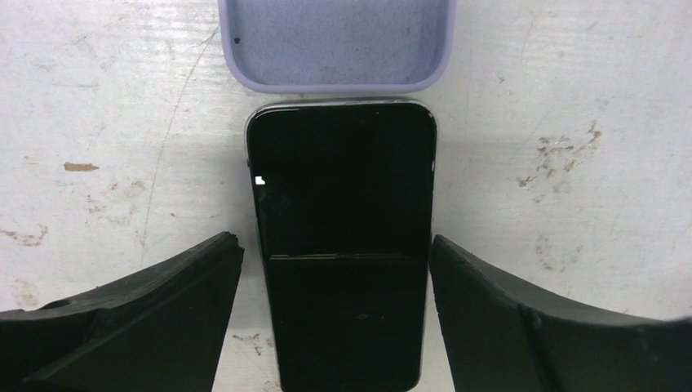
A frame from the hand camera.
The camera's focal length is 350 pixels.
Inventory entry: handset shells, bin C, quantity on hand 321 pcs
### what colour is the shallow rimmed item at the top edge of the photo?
Pale lilac

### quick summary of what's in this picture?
A glossy black phone-like slab sits between two dark gripper fingers on a marked white surface, with part of a shallow rimmed item just above it.

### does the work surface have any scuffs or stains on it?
Yes, several marks

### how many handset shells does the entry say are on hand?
The entry lists 321 pcs on hand.

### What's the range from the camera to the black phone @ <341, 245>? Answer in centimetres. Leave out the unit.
14.8

